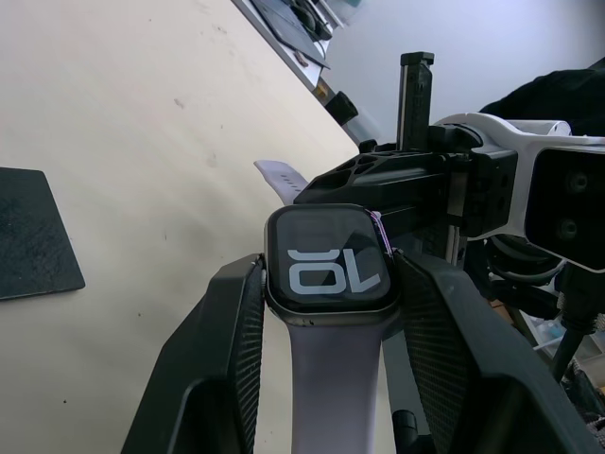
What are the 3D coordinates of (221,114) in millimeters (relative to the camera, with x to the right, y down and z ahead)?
(-71, -103, 340)

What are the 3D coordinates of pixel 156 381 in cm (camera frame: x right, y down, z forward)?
(-2.3, 2.5, 5.9)

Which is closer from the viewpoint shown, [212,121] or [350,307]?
[350,307]

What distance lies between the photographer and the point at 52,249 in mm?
148

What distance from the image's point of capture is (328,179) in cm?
14.1

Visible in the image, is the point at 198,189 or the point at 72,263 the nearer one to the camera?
the point at 72,263

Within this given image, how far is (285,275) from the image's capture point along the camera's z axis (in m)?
0.096

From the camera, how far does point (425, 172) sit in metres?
0.147

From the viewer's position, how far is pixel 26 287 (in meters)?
0.133

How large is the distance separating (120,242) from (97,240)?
0.035 feet

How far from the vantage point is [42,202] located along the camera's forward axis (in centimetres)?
15.5

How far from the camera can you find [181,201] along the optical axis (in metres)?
0.230

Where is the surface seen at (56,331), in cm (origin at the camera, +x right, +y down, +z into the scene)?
(-9.0, 3.9, 13.7)

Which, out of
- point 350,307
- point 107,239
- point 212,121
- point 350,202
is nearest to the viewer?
point 350,307

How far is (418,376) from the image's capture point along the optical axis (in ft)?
0.272

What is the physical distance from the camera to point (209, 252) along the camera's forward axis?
223mm

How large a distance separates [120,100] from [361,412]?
0.235 m

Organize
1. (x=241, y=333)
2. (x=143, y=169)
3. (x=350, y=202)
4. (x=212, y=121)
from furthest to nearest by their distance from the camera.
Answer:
(x=212, y=121), (x=143, y=169), (x=350, y=202), (x=241, y=333)

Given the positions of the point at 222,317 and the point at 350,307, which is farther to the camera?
the point at 350,307

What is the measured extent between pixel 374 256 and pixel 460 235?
0.073 m

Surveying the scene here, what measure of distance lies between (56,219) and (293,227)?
4.39 inches

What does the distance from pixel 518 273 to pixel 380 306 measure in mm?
256

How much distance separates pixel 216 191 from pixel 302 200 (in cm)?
14.5
